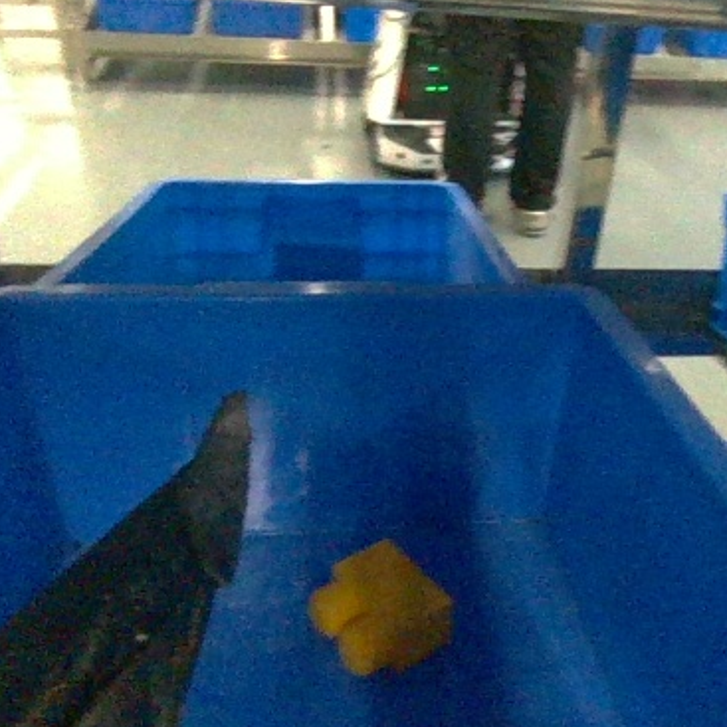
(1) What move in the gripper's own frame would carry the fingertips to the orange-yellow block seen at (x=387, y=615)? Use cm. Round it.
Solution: left by 5 cm, then down by 29 cm, then forward by 20 cm
